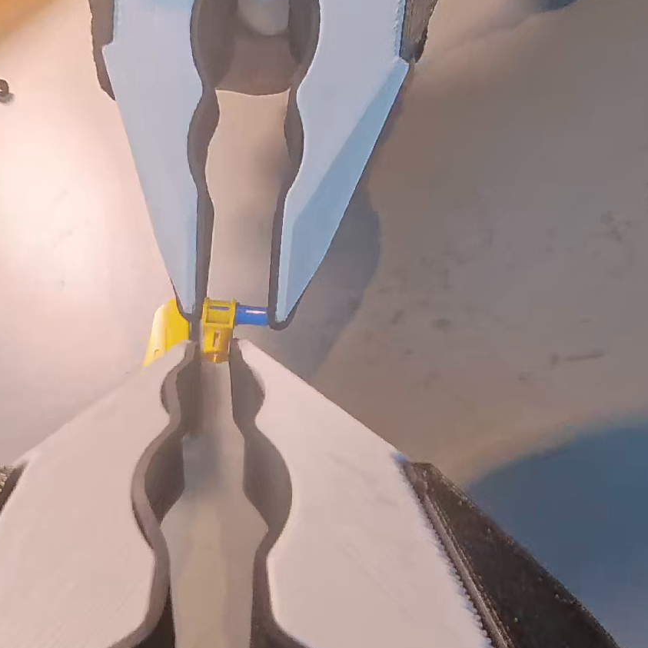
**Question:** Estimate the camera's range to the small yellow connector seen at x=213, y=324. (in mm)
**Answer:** Roughly 147 millimetres.

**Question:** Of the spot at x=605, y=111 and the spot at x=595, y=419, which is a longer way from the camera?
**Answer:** That would be the spot at x=605, y=111.

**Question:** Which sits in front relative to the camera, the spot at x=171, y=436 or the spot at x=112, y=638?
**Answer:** Going with the spot at x=112, y=638.

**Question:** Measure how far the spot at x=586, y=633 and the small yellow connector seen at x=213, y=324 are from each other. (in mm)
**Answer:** Looks like 101 millimetres.

